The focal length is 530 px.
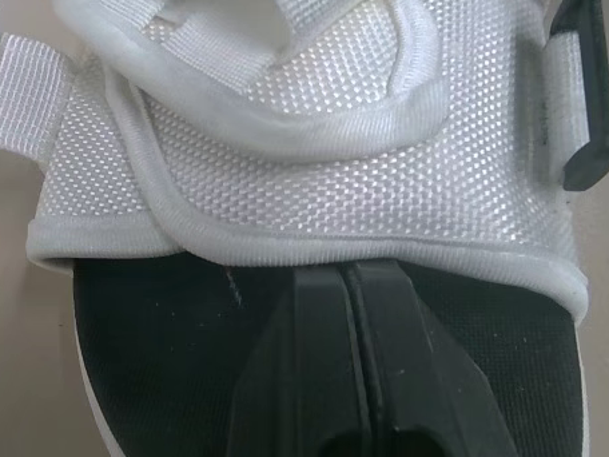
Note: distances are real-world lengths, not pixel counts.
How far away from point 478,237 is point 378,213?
0.02 metres

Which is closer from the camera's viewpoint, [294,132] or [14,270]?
[294,132]

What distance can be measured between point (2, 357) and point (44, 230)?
0.04 metres

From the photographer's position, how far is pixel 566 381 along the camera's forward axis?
97mm

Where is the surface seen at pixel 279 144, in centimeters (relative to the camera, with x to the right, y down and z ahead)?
(-0.4, -1.3, 8.5)

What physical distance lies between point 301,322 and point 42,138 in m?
0.08

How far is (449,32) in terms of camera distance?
4.42 inches

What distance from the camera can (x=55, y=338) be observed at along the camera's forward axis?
0.12 m

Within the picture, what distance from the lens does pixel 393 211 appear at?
0.302 ft

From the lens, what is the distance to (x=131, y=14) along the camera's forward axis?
0.10 m

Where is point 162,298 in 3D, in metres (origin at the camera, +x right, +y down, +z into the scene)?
(-0.028, 0.014, 0.100)

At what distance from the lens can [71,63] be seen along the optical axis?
0.12 m

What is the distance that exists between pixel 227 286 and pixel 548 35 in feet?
0.30

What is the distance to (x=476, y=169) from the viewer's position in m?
0.10

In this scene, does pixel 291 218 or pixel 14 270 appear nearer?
pixel 291 218

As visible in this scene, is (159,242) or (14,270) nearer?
(159,242)

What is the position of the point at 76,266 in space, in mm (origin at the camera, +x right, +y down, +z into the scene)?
(-48, 8, 108)

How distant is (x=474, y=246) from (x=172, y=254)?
0.06 meters

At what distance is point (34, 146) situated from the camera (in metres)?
0.11

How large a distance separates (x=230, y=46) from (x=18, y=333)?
0.09 metres

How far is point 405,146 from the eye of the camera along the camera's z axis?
0.319 ft
